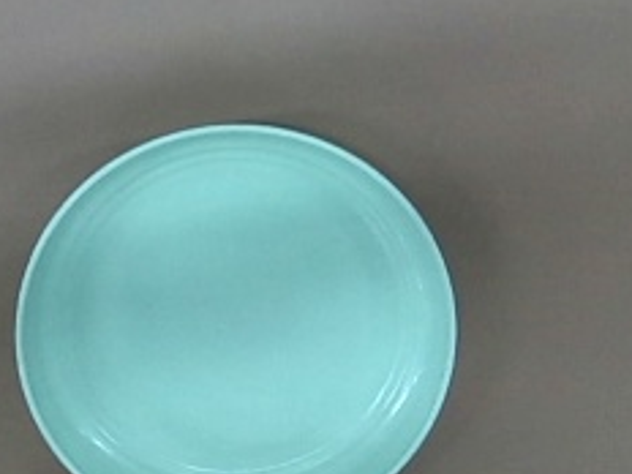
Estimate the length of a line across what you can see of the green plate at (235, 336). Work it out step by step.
Real size: about 19.7 cm
Edge pixels: (17, 332), (453, 332)
Size in the image = 453 - 17 = 436 px
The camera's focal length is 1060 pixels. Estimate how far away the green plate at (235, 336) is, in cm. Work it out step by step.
Depth = focal length * real size / size in the image = 1060 * 19.7 / 436 = 47.9 cm
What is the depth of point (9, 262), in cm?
49.4
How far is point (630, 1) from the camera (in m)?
0.479
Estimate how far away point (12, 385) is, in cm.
50.5
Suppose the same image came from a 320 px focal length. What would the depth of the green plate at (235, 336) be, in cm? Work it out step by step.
Depth = focal length * real size / size in the image = 320 * 19.7 / 436 = 14.5 cm
